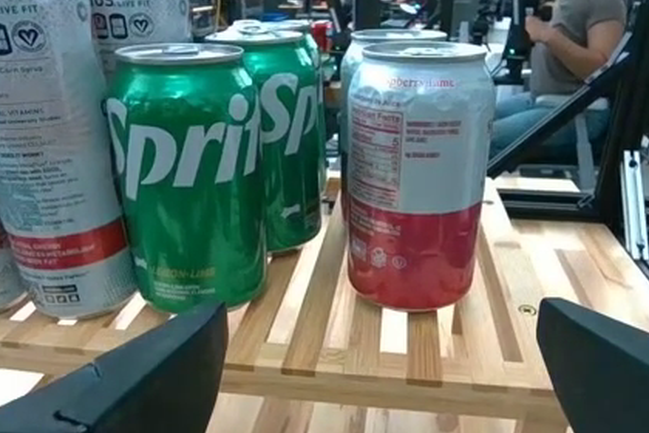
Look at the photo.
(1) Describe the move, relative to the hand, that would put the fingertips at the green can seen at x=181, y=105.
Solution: 7.4 cm left; 3.6 cm up; 10.7 cm forward.
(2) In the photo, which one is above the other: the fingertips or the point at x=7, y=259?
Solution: The point at x=7, y=259.
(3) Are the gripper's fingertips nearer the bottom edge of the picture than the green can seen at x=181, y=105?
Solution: Yes.
